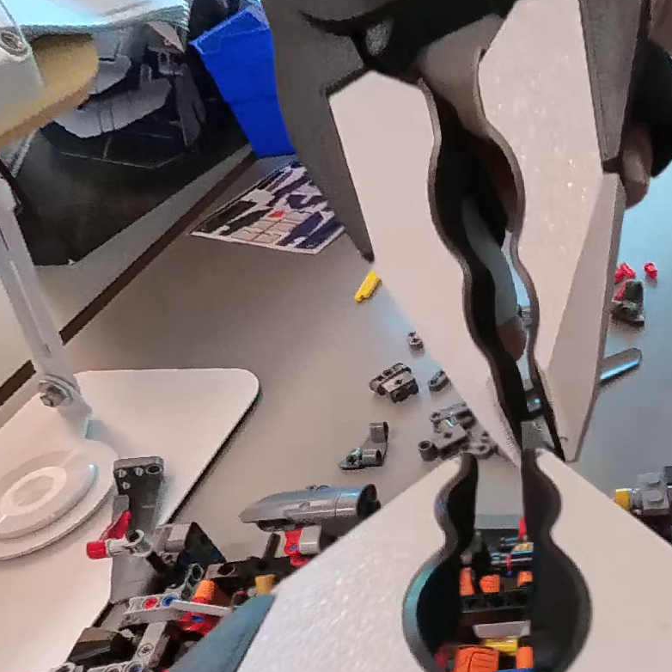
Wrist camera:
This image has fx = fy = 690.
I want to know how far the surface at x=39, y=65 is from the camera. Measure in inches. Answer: 15.4 inches.
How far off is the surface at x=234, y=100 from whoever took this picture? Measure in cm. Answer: 76.3 centimeters.
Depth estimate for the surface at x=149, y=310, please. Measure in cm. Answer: 57.3 centimeters.
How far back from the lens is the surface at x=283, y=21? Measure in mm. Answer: 207 millimeters.
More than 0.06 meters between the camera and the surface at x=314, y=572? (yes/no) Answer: Yes.
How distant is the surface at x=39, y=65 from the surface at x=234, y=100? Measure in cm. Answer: 38.4 centimeters.
